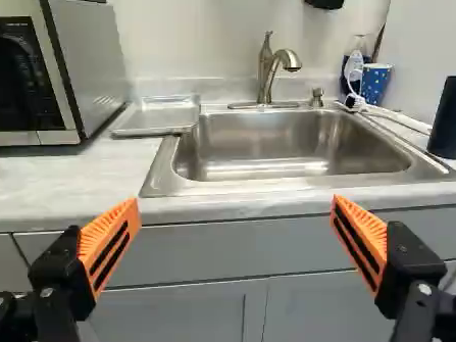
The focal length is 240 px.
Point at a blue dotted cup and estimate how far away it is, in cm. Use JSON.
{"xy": [376, 76], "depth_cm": 78.8}
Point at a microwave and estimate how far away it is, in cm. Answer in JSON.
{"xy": [43, 57], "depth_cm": 46.4}
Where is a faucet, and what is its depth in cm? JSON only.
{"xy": [271, 59], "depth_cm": 72.7}
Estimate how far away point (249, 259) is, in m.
0.476
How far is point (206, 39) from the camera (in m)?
0.862
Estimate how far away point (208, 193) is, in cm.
43.8
